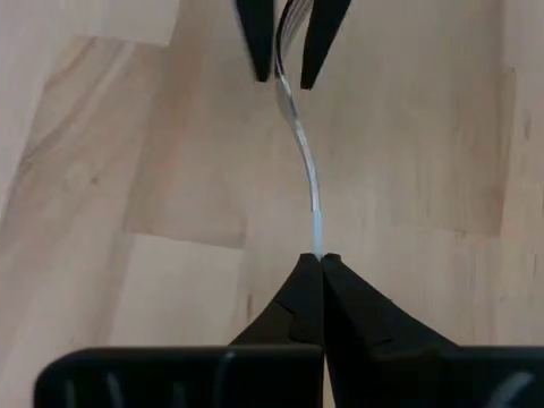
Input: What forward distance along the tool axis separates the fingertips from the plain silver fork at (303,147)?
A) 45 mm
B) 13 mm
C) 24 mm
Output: A)
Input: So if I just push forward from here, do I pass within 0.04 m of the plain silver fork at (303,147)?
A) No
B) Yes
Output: B)
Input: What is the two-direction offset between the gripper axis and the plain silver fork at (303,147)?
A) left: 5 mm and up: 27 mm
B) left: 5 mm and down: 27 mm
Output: A)
